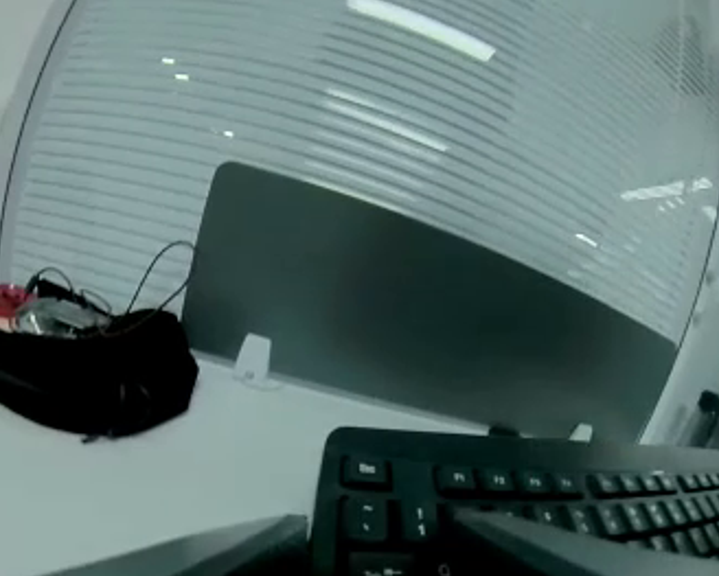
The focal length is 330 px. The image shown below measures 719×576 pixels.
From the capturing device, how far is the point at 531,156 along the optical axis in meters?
0.46

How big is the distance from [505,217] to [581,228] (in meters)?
0.14

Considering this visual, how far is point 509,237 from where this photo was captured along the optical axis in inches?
18.35

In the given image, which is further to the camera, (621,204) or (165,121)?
(621,204)

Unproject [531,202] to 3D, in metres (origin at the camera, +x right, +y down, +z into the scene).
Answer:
(0.254, -0.136, 0.464)

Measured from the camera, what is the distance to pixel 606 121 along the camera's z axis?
0.46 m

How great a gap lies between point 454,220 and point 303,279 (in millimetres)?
225

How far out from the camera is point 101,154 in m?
0.40

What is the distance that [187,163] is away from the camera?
41.6 cm

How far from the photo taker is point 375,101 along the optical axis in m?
0.43

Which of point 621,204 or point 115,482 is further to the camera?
point 621,204

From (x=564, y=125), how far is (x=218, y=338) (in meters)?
0.59

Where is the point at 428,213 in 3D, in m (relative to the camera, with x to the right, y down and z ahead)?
(0.094, -0.104, 0.455)

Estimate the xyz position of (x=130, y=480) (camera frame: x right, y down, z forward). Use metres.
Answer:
(-0.157, 0.121, 0.172)

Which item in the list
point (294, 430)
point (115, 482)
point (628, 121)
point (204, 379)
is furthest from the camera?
point (628, 121)

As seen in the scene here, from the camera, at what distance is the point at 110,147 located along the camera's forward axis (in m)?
0.40

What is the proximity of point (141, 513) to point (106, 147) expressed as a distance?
471mm

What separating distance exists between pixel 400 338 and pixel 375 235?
0.431ft

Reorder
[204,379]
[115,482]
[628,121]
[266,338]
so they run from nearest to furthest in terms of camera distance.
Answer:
[115,482] < [204,379] < [266,338] < [628,121]

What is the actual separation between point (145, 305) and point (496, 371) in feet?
1.60

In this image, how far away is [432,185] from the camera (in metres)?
0.45

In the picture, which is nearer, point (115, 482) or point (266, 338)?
point (115, 482)

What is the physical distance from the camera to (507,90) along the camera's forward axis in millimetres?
447
